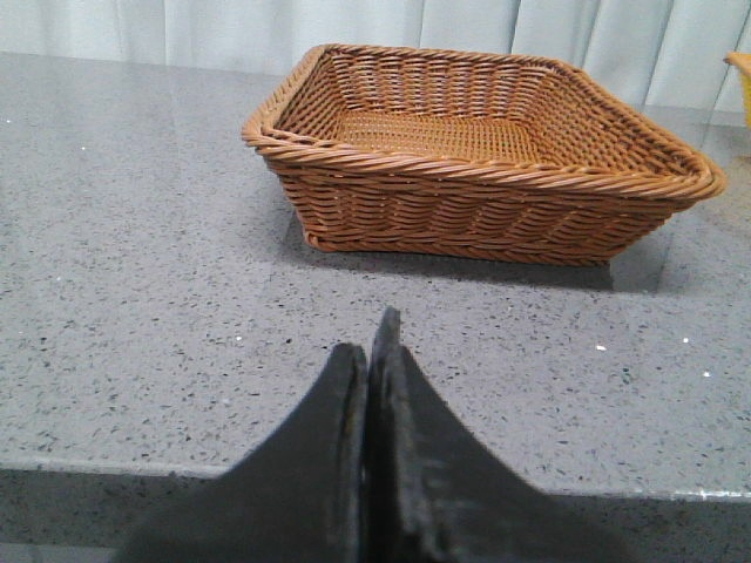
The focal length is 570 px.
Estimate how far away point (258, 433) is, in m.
0.198
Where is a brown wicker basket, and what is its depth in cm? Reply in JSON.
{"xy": [469, 207], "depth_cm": 28.3}
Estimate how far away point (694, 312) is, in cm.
29.2
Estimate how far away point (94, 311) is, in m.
0.254
